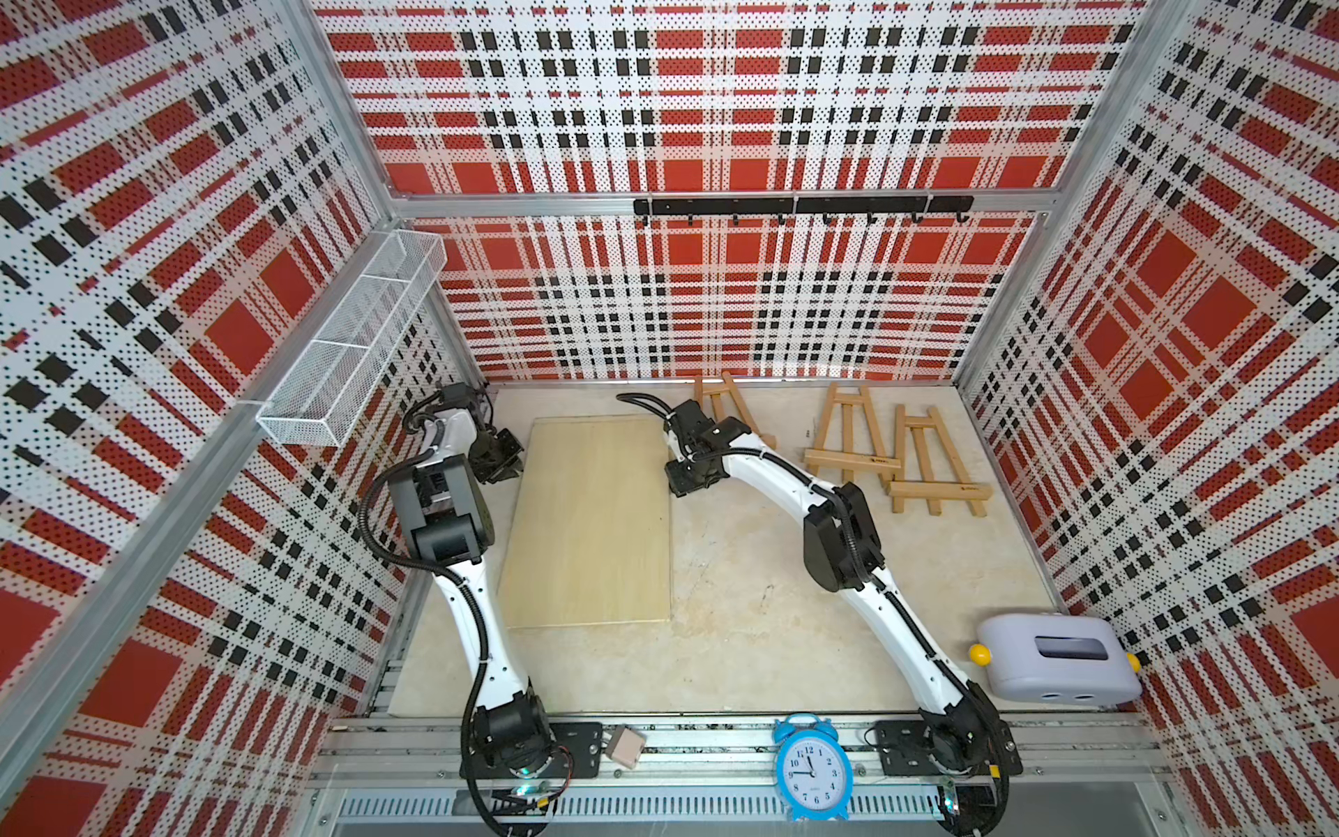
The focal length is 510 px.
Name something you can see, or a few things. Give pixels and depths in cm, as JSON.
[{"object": "small wooden easel", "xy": [978, 494], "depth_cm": 98.8}, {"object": "blue alarm clock", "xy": [814, 766], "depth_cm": 71.2}, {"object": "black hook rail", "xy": [918, 208], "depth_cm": 90.0}, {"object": "small brown square block", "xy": [625, 745], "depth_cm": 73.8}, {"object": "white wire mesh basket", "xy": [314, 400], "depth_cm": 69.5}, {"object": "lavender toaster", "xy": [1036, 659], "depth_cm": 74.4}]
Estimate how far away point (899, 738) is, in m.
0.757
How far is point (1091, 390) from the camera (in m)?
0.872
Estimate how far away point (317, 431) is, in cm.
62.7
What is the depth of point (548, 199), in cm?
92.5
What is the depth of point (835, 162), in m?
0.875
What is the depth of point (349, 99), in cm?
78.6
